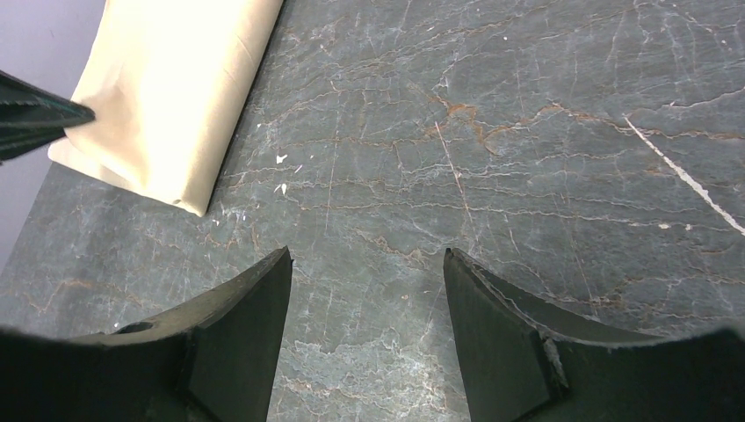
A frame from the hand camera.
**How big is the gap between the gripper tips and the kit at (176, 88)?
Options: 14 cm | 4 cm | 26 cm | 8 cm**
26 cm

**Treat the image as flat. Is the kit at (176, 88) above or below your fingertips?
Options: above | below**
above

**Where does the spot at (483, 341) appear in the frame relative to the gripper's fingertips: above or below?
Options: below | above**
below

